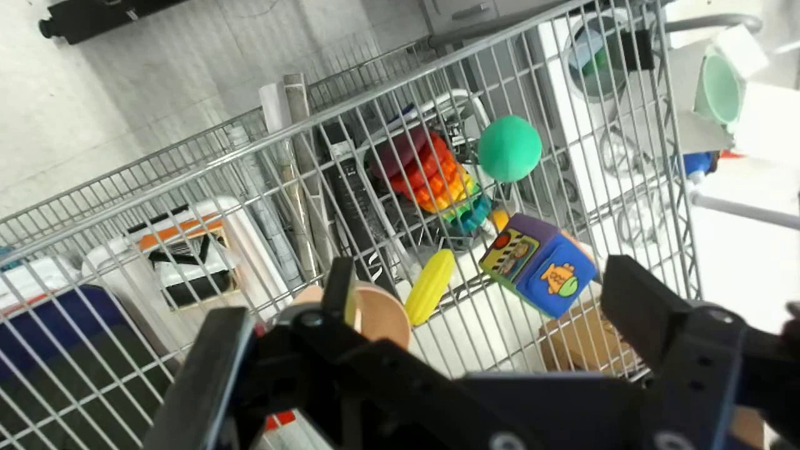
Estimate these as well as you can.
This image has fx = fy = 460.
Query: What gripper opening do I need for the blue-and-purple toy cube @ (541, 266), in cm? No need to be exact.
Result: It's about 8 cm across.
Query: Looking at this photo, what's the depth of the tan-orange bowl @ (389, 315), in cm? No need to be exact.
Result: I'd estimate 47 cm.
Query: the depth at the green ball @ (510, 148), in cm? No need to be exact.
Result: The depth is 48 cm.
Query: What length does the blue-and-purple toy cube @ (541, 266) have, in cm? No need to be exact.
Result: 11 cm or so.
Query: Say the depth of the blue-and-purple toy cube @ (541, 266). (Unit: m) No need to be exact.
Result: Around 0.48 m.
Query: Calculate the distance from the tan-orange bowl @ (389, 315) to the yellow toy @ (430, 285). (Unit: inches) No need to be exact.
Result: 2 in or so.
